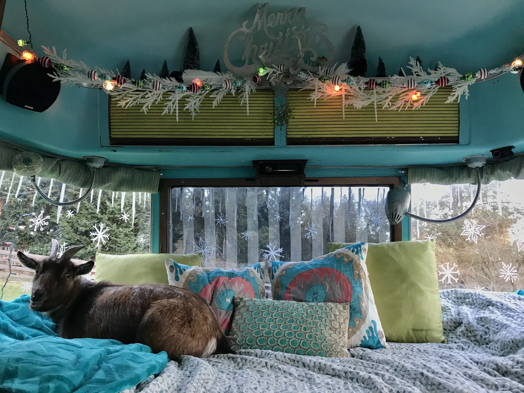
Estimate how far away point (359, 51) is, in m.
1.912
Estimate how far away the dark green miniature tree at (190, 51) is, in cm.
195.6
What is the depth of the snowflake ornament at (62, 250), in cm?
236.7
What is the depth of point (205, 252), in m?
2.525
